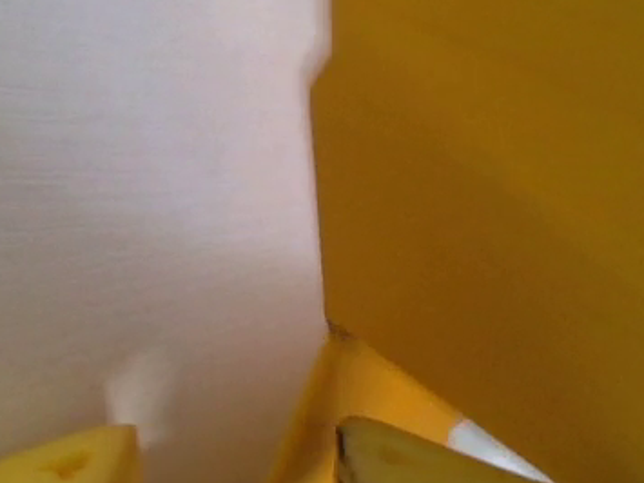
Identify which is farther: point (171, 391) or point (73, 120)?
point (171, 391)

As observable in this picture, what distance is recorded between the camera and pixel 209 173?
9.8 cm

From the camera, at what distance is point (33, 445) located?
0.267ft

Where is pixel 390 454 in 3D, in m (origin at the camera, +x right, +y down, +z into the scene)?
(0.007, 0.024, 0.082)

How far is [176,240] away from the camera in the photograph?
9.5 centimetres

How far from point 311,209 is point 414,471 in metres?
0.06

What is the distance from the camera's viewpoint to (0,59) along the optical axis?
6.5 centimetres

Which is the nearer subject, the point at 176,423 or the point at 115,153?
the point at 115,153

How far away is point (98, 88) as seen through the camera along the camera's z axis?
7.6 cm

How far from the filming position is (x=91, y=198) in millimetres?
80

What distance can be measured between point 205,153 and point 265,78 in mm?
16

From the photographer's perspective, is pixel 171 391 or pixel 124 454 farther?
pixel 171 391

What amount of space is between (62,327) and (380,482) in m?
0.04

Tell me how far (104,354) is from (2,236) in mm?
24

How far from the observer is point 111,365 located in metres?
0.09

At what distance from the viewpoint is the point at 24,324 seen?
0.08 m

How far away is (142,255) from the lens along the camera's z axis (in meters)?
0.09

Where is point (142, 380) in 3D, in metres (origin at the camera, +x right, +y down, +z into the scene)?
(-0.024, 0.019, 0.096)

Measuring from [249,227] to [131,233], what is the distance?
0.03m

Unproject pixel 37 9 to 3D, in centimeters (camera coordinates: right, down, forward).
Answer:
(-2.8, -2.3, 6.7)
